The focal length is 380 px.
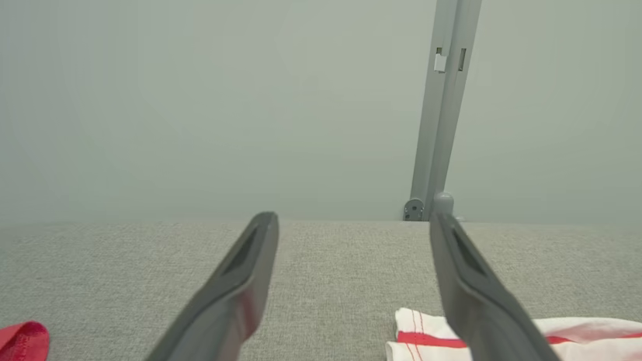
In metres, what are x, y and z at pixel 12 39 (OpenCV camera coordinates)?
(-0.456, -0.208, 0.583)

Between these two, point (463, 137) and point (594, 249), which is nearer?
point (594, 249)

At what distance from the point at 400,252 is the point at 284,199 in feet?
1.277

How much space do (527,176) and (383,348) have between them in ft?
1.914

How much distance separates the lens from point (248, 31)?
22.69 inches

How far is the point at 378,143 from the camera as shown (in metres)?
0.647

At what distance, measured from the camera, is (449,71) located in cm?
61.0

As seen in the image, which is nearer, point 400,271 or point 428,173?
point 400,271

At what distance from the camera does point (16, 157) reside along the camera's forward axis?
0.661m

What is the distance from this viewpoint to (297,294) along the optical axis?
27.3 cm

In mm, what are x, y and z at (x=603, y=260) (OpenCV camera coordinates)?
(257, 72, 322)

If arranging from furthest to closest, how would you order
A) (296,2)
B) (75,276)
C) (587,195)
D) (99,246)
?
(587,195), (296,2), (99,246), (75,276)

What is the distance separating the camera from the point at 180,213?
0.702 metres

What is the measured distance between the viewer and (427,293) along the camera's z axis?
10.82 inches

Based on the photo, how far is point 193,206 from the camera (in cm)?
69.8

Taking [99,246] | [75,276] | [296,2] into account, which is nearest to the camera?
[75,276]

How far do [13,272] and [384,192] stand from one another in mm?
530

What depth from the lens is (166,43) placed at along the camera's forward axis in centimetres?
58.5

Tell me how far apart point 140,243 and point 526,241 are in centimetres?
36.2

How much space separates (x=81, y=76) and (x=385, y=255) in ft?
1.819

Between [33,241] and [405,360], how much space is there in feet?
1.145

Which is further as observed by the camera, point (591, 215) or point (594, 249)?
point (591, 215)

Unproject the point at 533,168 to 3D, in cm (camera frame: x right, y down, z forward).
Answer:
(39.4, -2.2, 67.8)
